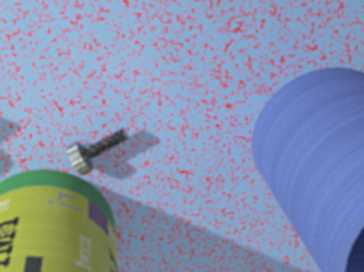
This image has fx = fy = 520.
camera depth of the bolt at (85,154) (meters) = 0.22
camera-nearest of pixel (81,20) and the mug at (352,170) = mug at (352,170)
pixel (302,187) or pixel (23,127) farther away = pixel (23,127)
